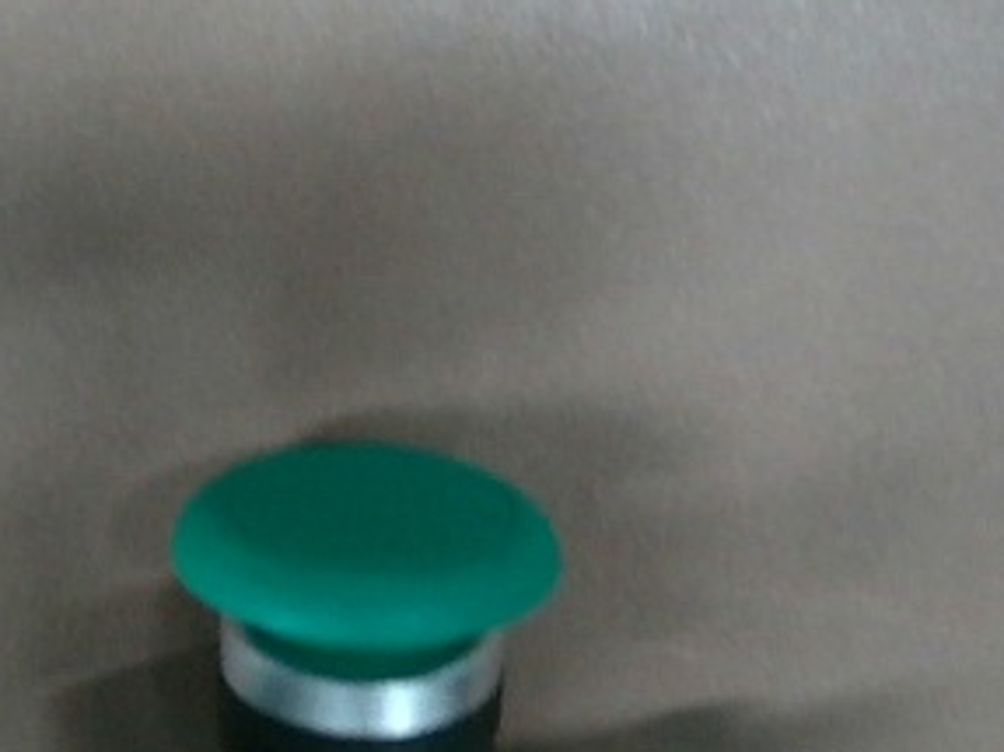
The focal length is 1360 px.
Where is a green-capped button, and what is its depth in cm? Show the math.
Location: (372, 557)
Edge pixels: (176, 561), (557, 561)
Apparent span = 557 - 176 = 381 px
Actual span ~ 3.7 cm
Distance from the camera = focal length * actual span / apparent span = 1360 * 3.7 / 381 = 13.2 cm
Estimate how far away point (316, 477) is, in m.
0.144
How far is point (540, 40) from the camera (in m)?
0.142
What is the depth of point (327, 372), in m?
0.148
